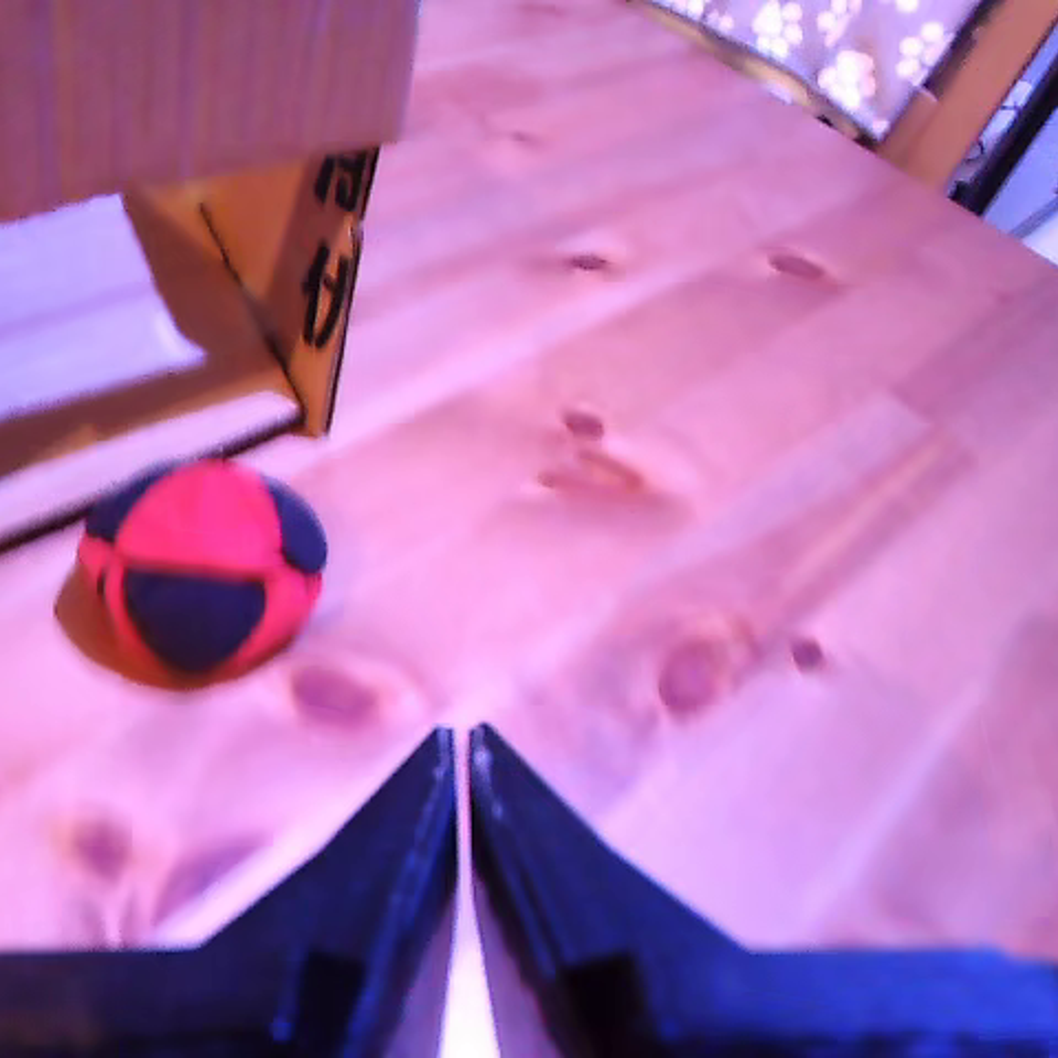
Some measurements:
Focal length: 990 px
Q1. Which is the far one, the cardboard dice tower or the ball?
A: the ball
B: the cardboard dice tower
A1. B

Q2. Estimate the ball's real width, not how big it looks in the image.
A: 2.1 centimeters
B: 5.9 centimeters
C: 3.5 centimeters
A2. B

